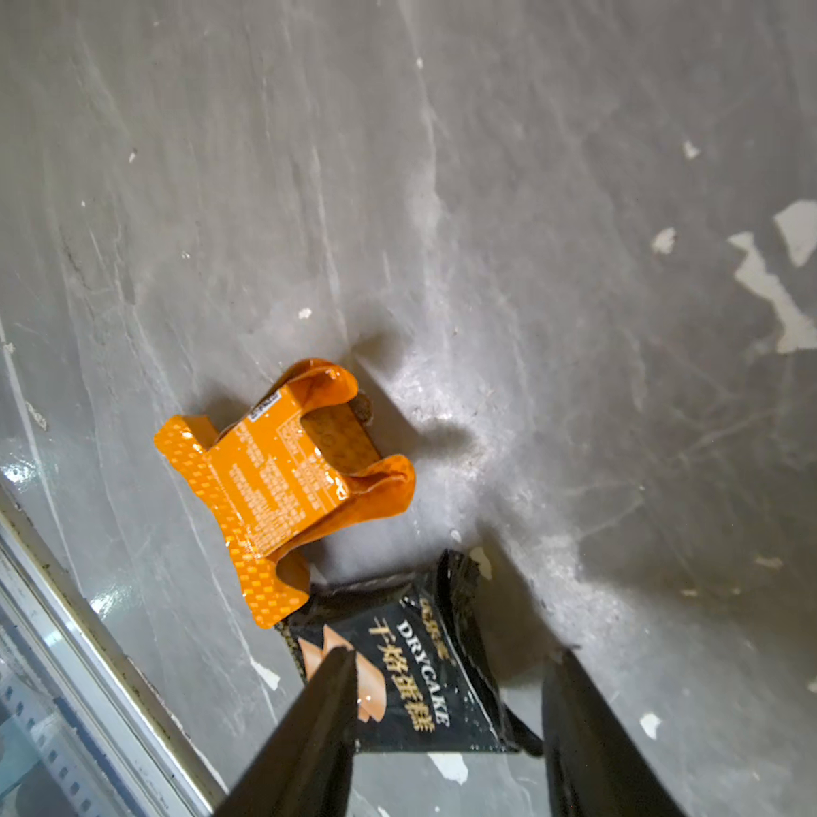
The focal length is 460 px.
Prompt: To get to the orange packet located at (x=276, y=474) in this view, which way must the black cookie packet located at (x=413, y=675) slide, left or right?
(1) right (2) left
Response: 2

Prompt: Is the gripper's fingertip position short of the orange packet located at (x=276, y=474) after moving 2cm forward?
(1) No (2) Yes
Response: 2

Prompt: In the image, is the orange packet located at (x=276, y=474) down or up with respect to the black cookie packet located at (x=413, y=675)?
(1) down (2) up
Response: 2

